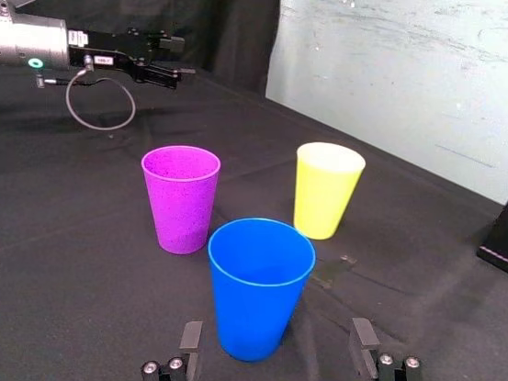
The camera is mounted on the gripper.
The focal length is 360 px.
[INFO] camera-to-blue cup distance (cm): 18.9
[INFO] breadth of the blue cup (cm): 5.7
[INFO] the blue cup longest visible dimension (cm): 8.9
